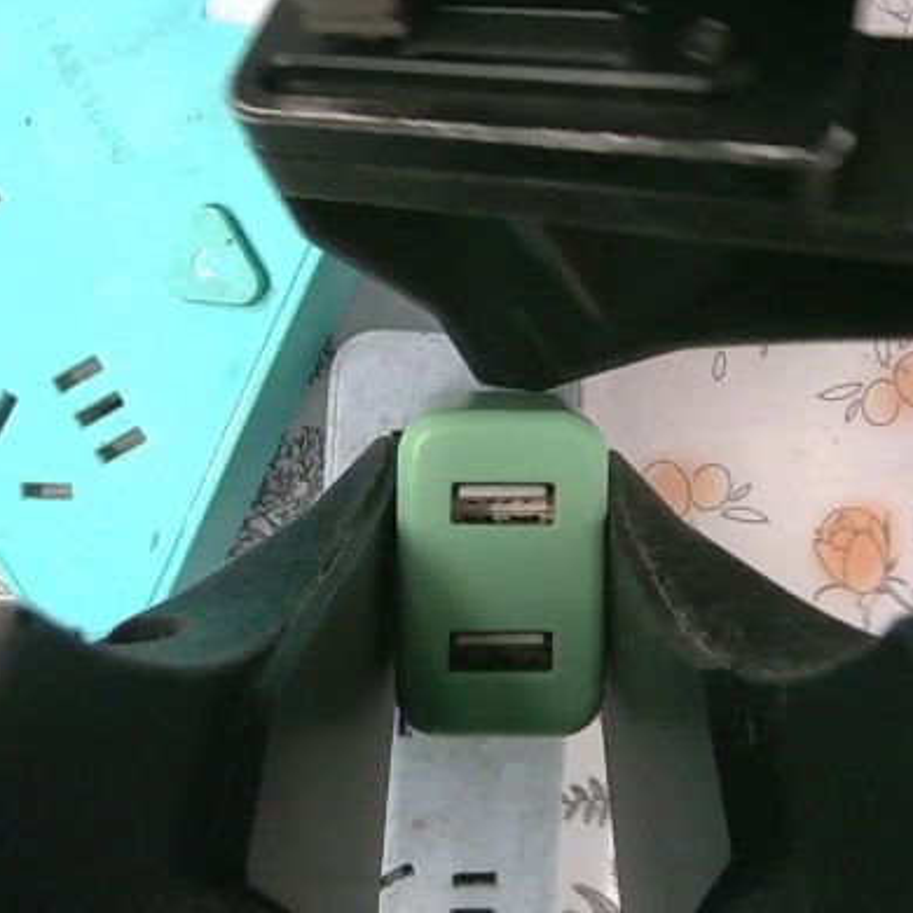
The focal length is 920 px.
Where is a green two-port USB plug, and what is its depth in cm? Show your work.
Pixel: (502, 574)
Edge pixels: (399, 565), (605, 565)
Size in the image = 605 - 399 = 206 px
True size ≈ 2.5 cm
Depth = focal length * true size / size in the image = 920 * 2.5 / 206 = 11.2 cm
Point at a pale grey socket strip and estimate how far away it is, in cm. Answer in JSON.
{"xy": [506, 822], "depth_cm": 15.8}
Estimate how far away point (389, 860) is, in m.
0.155
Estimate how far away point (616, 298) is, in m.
0.108
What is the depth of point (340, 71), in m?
0.076
